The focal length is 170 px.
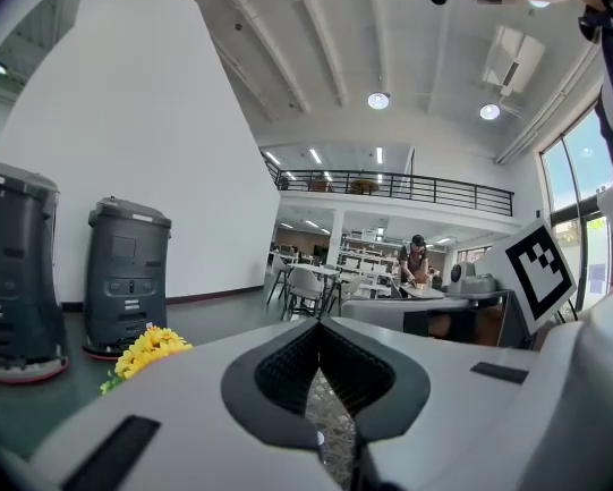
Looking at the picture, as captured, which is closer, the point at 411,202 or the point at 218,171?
the point at 218,171

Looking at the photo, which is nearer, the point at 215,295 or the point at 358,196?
the point at 215,295

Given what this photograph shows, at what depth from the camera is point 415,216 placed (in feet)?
12.900

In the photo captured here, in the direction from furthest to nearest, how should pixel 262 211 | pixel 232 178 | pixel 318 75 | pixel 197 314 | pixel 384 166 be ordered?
pixel 384 166
pixel 318 75
pixel 262 211
pixel 232 178
pixel 197 314

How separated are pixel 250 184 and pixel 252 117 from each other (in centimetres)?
540.5

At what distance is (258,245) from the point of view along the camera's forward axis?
3.170 m

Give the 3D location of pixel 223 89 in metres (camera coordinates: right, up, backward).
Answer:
(-1.135, 2.048, -1.640)

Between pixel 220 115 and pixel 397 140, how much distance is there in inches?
205.37

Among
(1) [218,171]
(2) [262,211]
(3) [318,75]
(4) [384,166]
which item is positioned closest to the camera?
(1) [218,171]

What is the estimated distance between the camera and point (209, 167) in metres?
1.887

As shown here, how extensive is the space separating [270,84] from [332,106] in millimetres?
2298

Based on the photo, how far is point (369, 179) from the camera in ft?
16.421

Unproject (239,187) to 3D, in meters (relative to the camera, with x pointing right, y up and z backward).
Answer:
(-1.028, 0.872, -2.445)

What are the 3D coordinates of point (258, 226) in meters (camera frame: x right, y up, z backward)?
(-0.872, 0.348, -3.064)

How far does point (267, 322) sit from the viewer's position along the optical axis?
2.059 m

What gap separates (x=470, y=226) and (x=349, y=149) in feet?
16.045

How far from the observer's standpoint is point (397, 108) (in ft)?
13.954

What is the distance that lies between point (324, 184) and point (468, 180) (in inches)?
194.50

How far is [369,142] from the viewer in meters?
4.850

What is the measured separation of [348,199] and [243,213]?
118.13 inches

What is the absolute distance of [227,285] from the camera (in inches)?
102.24

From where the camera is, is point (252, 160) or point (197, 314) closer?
point (197, 314)

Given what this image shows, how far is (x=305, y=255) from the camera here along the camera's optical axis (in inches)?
292.44
